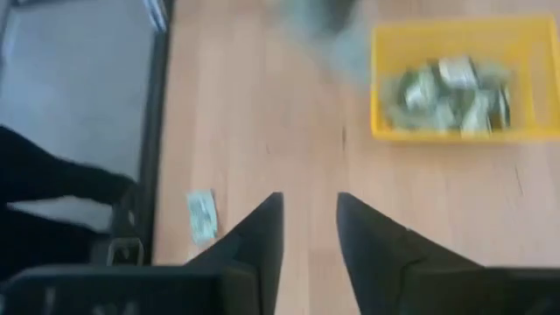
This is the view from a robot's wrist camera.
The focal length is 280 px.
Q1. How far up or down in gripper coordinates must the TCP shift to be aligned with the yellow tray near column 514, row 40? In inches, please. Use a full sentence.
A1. For the arm to point straight at the yellow tray near column 514, row 40, its up/down shift in the gripper's frame is 2.6 inches up.

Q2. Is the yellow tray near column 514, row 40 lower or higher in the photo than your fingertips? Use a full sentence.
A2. The yellow tray near column 514, row 40 is higher in the photo.

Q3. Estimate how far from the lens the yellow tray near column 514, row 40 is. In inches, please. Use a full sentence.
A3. The picture puts the yellow tray near column 514, row 40 at a depth of 10.6 inches.

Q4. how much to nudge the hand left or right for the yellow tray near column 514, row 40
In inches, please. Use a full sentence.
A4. Taken left-right from the claw, the yellow tray near column 514, row 40 is located 8.5 inches to the right.

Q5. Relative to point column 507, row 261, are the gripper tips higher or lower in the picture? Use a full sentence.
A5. The gripper tips are higher in the picture.

